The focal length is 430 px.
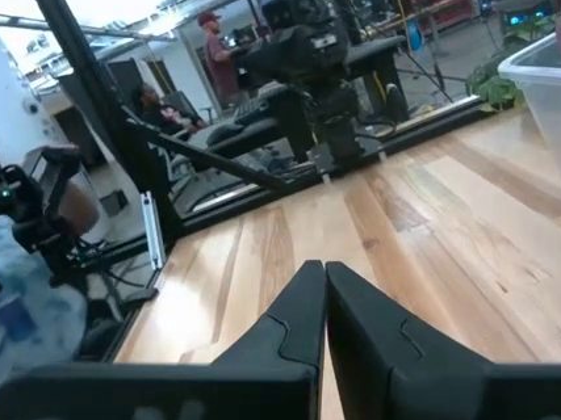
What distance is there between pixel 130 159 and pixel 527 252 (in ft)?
2.091

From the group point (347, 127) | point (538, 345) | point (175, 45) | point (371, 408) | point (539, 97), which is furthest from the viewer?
point (175, 45)

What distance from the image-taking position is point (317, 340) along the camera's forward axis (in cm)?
6.6

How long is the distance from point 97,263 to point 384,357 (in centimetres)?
87.4

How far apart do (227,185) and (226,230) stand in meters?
0.221

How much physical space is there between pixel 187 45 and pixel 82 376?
505.9 centimetres

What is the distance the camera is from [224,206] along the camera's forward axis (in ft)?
2.729

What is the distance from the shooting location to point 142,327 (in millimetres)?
549

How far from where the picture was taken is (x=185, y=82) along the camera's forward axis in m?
4.743

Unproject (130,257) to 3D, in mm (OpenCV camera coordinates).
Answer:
(-291, 93, 833)

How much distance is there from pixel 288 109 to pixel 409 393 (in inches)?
49.48

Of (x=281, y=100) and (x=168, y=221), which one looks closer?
(x=168, y=221)

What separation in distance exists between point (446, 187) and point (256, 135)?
2.605ft

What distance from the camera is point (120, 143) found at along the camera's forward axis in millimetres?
755

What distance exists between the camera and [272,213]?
742 millimetres

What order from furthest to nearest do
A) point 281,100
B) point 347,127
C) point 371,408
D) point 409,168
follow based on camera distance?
point 281,100 > point 347,127 > point 409,168 > point 371,408

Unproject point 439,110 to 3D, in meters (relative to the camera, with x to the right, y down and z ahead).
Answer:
(0.310, -0.193, 0.824)

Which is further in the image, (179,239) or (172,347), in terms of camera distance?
(179,239)

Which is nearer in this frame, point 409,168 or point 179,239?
point 409,168

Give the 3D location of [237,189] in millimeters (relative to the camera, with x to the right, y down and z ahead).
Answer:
(-94, -45, 932)

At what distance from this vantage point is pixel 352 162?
0.763m

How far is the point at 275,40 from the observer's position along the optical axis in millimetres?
552

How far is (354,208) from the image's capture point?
620mm
